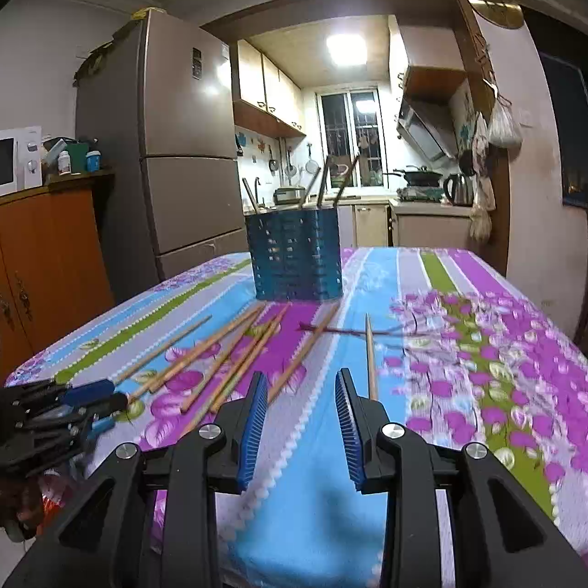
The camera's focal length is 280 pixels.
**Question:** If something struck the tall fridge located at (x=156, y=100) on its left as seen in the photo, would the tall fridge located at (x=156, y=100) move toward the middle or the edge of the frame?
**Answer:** the middle

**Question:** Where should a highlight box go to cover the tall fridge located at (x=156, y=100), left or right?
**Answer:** left

